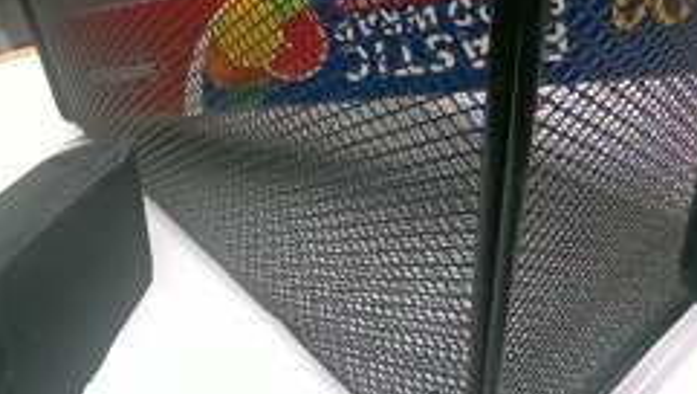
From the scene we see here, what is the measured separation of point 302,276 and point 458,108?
0.333 feet

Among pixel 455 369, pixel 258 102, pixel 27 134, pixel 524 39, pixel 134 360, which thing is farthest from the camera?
pixel 27 134

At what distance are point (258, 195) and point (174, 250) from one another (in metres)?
0.088

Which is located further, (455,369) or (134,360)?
(134,360)

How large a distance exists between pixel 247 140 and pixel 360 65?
2.75 inches

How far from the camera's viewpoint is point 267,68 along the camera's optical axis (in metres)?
0.149

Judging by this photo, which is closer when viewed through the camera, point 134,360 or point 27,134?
point 134,360

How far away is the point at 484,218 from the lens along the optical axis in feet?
0.326

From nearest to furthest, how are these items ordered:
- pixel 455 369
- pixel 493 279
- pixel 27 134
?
pixel 493 279, pixel 455 369, pixel 27 134

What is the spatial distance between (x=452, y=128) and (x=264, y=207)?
97mm

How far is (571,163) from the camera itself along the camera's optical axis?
0.107 metres

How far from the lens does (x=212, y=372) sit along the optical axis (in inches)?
8.21

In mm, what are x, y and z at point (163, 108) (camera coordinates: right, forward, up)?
(-66, 225, 31)

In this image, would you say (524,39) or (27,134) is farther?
(27,134)

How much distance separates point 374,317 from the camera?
6.29 inches

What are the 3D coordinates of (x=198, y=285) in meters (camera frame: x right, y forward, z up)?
(-0.058, 0.245, -0.034)

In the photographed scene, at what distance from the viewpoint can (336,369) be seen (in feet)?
0.647

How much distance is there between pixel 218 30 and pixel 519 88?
10.1 centimetres

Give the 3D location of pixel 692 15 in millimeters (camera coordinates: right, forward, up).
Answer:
(65, 114, 34)

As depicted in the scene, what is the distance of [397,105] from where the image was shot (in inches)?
4.42

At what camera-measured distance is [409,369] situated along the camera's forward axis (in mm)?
155

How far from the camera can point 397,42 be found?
4.12 inches

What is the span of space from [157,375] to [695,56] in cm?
18.1
